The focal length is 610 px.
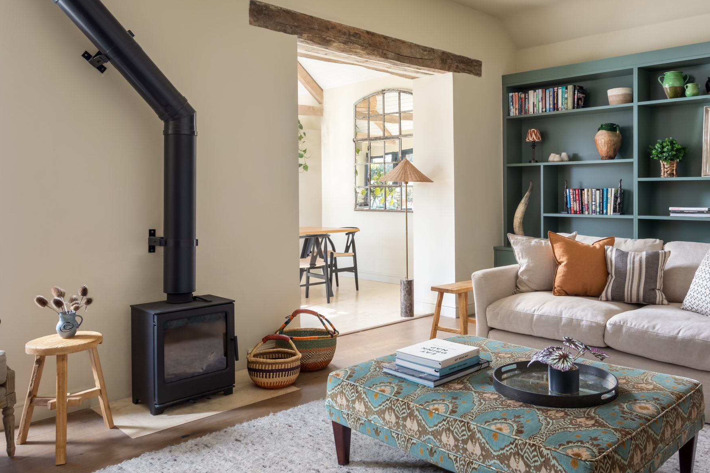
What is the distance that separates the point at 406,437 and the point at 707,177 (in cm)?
374

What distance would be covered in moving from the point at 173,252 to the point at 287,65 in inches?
60.9

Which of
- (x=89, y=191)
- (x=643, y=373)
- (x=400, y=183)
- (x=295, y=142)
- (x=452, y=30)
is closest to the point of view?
(x=643, y=373)

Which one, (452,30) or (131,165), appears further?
(452,30)

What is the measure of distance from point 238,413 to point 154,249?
1.05 metres

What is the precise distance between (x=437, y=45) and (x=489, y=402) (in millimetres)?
3838

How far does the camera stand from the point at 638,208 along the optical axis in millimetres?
5021

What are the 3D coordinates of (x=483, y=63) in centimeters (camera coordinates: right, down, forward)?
(124, -166, 569)

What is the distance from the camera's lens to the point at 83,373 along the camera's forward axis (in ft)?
11.1

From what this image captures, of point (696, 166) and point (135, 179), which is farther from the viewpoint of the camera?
point (696, 166)

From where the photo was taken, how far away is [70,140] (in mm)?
3246

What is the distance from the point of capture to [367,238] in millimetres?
8002

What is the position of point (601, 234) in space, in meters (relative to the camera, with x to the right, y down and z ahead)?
(2.31, -0.02, 5.57)

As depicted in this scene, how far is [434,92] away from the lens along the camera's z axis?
553 cm

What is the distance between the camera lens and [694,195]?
4926 mm

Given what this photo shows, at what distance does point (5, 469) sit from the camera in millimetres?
2676

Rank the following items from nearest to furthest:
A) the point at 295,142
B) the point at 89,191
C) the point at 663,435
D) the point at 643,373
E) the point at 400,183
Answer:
the point at 663,435, the point at 643,373, the point at 89,191, the point at 295,142, the point at 400,183

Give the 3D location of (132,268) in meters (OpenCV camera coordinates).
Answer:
(-1.24, 0.17, 3.52)

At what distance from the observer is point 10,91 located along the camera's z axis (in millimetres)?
3045

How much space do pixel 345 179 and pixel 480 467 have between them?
6546 millimetres

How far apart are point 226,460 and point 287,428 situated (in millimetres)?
406

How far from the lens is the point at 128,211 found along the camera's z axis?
3.47 meters

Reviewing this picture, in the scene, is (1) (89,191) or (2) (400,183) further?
(2) (400,183)
